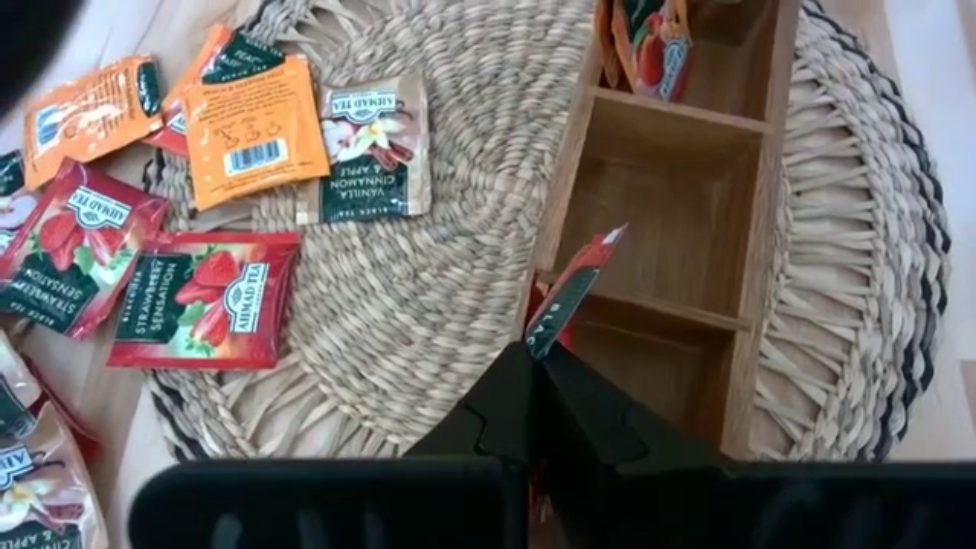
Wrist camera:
1. narrower than 5 centimetres, the red tea sachet seen at [202, 321]? (Y/N)
N
